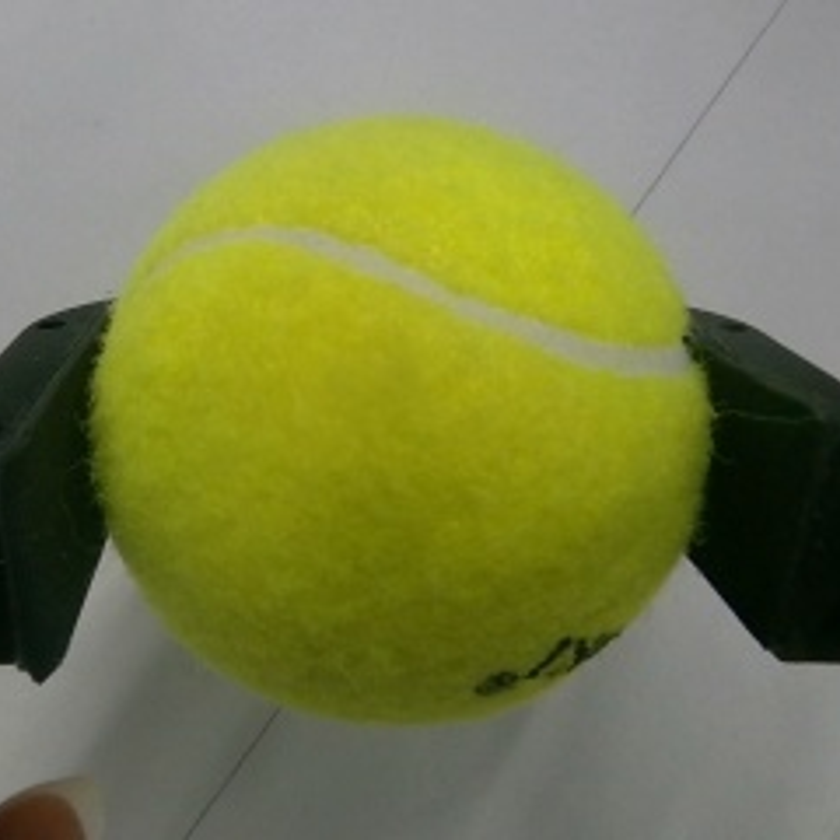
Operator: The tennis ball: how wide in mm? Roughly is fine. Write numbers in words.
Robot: sixty-eight millimetres
